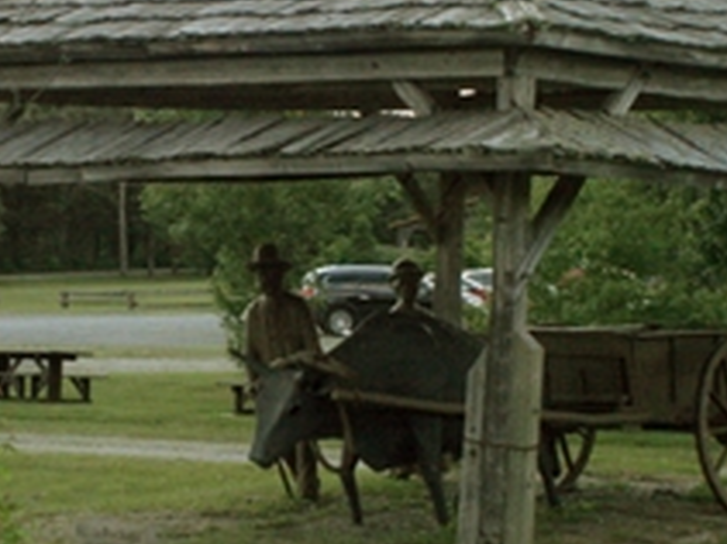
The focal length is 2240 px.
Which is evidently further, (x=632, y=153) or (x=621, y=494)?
(x=621, y=494)

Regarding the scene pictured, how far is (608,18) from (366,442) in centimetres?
286

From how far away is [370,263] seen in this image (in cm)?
4963

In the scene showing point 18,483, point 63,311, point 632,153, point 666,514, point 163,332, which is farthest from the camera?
point 63,311

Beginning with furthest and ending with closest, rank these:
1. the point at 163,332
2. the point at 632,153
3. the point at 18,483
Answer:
1. the point at 163,332
2. the point at 18,483
3. the point at 632,153

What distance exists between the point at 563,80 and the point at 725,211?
55.8 ft

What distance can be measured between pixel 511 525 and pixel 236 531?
2.63m

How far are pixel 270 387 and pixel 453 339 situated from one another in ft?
3.71

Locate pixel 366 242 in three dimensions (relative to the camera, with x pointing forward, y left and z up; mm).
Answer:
(42293, -55, 546)

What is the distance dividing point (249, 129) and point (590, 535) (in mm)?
3317

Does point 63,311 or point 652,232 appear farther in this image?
point 63,311

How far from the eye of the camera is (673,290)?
26.0 meters

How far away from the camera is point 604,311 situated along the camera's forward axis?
2550 centimetres

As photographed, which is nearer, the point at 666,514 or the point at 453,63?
the point at 453,63

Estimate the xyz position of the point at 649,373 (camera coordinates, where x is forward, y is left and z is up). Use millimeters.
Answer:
(14079, -1749, -632)

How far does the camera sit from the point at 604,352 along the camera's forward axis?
13957 mm

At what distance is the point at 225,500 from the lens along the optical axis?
1574 centimetres

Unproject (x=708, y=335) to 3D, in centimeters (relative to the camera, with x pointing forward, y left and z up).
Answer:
(1440, -215, -41)

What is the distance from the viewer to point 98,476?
764 inches

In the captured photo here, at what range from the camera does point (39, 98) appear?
14.6 metres

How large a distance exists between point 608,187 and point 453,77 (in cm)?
1500

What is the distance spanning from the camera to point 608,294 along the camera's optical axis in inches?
1005

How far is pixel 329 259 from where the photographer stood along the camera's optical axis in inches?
1464
